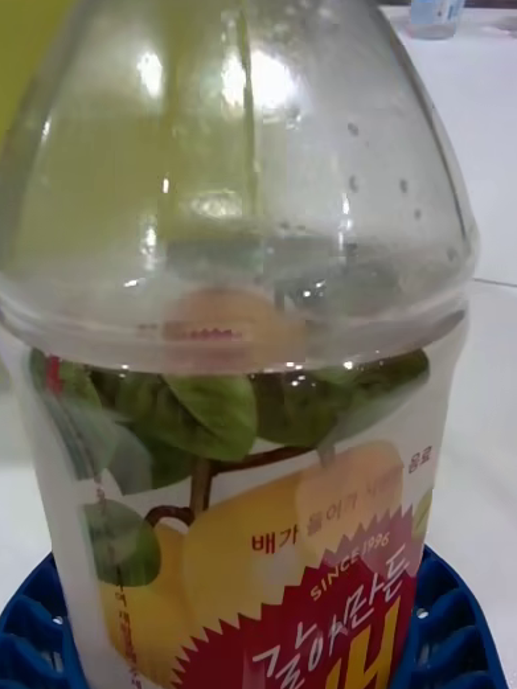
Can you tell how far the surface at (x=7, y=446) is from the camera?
The surface at (x=7, y=446) lies at roughly 0.274 m from the camera.
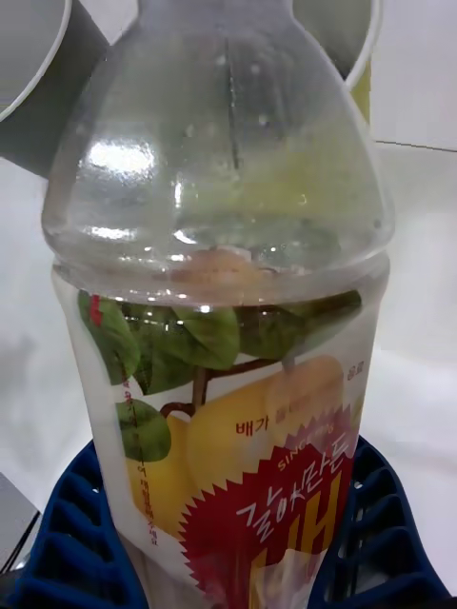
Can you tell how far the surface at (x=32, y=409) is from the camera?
The surface at (x=32, y=409) lies at roughly 0.537 m from the camera.
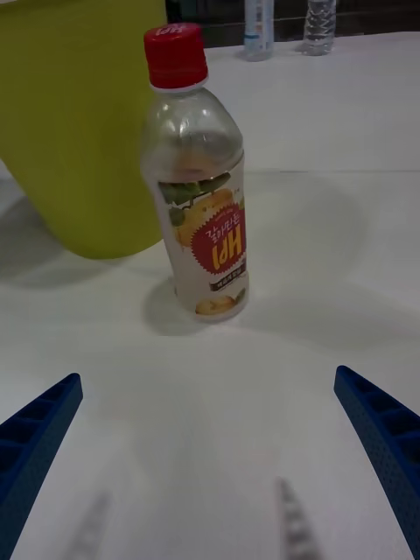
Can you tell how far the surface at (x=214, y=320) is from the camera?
The surface at (x=214, y=320) lies at roughly 0.300 m from the camera.
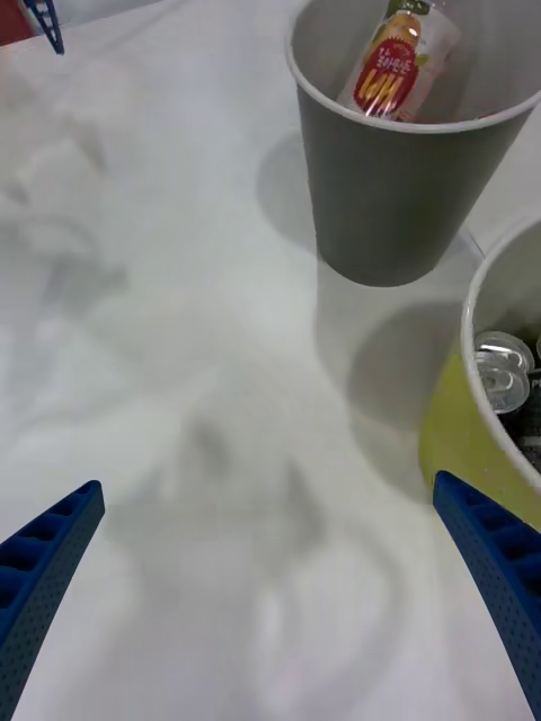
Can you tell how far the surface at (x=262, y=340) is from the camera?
The surface at (x=262, y=340) lies at roughly 0.495 m from the camera.
